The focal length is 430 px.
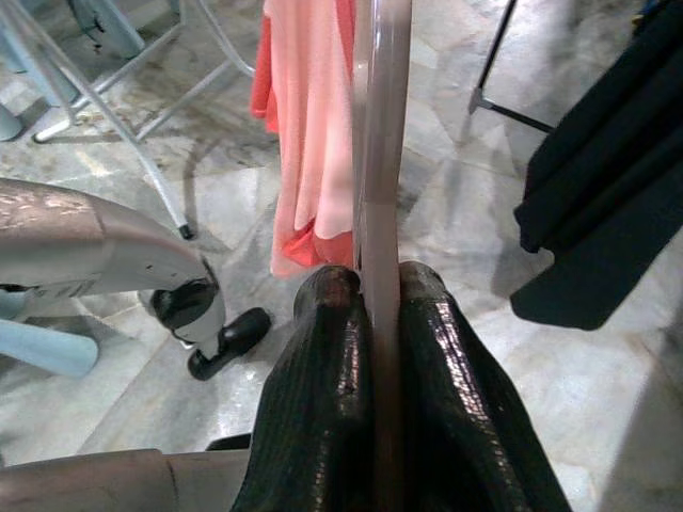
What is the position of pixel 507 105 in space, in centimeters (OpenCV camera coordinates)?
(39.8, -35.7, 103.9)

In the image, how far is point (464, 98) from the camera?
3.474 feet

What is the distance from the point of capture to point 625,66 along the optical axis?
452mm

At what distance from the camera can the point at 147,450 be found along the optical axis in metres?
0.290

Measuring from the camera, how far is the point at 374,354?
0.226 ft

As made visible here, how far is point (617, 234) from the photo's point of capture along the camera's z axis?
0.431 m

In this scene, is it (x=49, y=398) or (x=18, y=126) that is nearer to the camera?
(x=49, y=398)

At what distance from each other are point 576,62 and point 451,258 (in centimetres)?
64.3

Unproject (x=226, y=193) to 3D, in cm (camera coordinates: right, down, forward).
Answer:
(-27.1, -13.6, 100.1)

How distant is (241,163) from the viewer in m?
1.034

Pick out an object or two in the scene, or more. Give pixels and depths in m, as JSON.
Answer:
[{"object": "bar", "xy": [380, 148], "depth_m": 0.074}]

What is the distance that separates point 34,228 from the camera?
325mm

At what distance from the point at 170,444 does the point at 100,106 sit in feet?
2.266

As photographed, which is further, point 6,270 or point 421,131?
point 421,131

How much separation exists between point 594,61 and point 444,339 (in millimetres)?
1280

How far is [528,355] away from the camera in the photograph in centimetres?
79.9

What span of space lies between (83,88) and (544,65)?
1066 mm

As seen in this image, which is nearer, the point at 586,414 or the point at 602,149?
the point at 602,149
